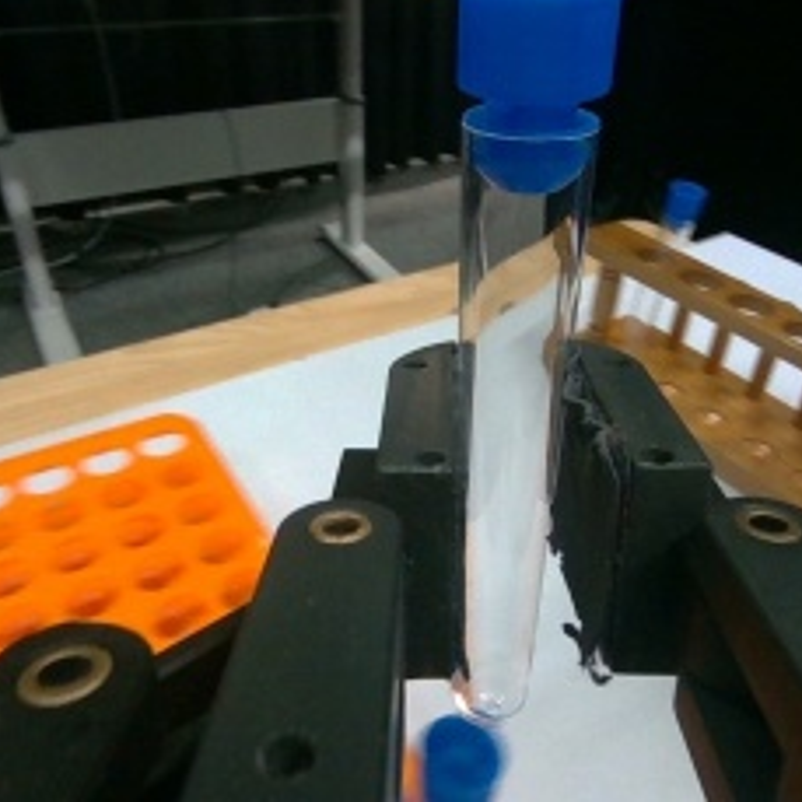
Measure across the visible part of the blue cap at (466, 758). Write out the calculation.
True size ≈ 1.4 cm
Opposite edges: (425, 758), (499, 758)
Size in the image = 499 − 425 = 74 px
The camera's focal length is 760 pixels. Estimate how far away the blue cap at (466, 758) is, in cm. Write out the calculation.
Depth = focal length × true size ÷ size in the image = 760 × 1.4 ÷ 74 = 14.4 cm
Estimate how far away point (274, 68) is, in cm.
208.6
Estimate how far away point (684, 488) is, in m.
0.07
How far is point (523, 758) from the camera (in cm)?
26.2
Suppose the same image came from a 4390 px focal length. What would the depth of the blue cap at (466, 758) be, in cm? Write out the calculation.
Depth = focal length × true size ÷ size in the image = 4390 × 1.4 ÷ 74 = 83.1 cm
